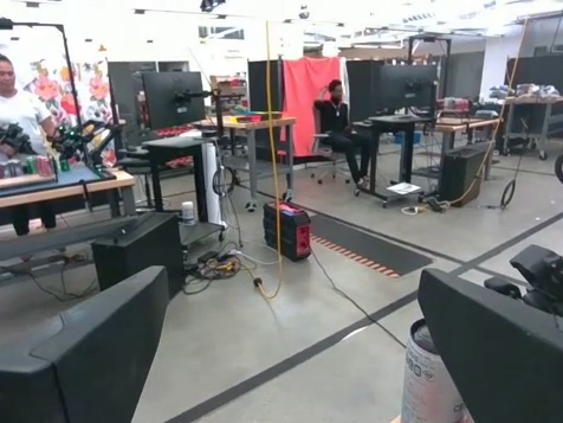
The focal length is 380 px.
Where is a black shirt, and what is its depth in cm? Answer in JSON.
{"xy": [334, 111], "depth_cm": 506.9}
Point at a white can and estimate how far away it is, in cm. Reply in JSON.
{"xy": [431, 398], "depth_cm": 33.6}
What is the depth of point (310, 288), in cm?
273.6
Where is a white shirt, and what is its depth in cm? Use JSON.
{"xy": [21, 110], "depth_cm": 258.1}
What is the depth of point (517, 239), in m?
3.288
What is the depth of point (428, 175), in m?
4.728
